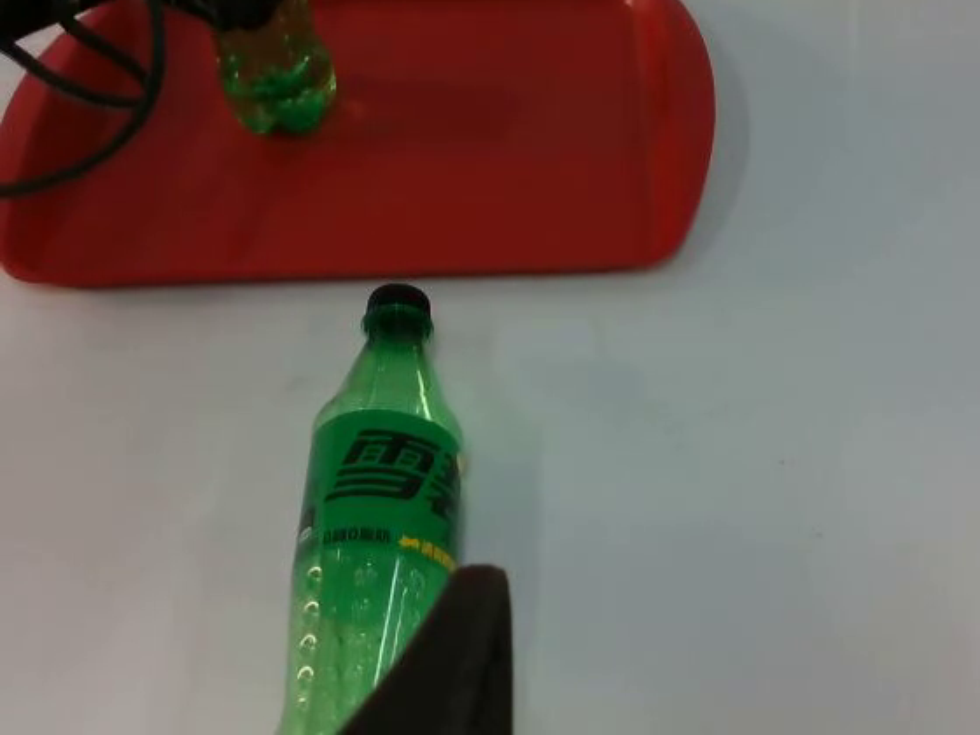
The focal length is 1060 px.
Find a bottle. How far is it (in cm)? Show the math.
Location: (378, 524)
Edges: (303, 506), (455, 519)
Apparent size = sqrt((455 - 303)**2 + (519 - 506)**2) = 153 px
Physical size ~ 5.6 cm
Distance = focal length * physical size / apparent size = 1060 * 5.6 / 153 = 38.8 cm
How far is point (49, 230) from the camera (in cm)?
56.2
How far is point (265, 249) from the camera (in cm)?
55.1
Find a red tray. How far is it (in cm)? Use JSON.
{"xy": [518, 123], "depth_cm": 61.1}
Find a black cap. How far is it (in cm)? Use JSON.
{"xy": [398, 293], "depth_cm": 48.0}
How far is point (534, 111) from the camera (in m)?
0.618
